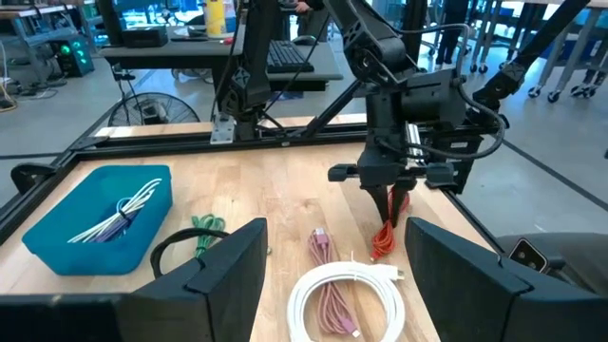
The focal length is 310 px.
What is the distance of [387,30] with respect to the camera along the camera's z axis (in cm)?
40.9

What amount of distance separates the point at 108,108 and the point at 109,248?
3434 mm

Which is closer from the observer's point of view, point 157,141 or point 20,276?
point 20,276

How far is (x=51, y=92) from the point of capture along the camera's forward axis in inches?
141.30

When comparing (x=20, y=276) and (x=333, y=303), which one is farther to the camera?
(x=20, y=276)

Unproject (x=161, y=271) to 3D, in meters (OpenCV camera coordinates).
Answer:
(-0.194, 0.130, 0.410)

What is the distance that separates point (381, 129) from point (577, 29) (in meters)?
4.073

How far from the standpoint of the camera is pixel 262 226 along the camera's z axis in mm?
99

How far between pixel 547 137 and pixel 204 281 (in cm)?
327.8

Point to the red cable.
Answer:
(384, 240)

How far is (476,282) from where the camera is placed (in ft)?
0.225

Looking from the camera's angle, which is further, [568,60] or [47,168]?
[568,60]

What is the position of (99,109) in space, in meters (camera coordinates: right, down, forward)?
(-2.142, -0.667, 3.152)

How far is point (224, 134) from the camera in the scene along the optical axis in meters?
0.716

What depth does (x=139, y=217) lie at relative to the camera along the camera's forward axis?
1.362 feet

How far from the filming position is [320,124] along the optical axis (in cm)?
71.2

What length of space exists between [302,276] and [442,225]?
24.4cm

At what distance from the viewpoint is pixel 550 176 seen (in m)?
2.084
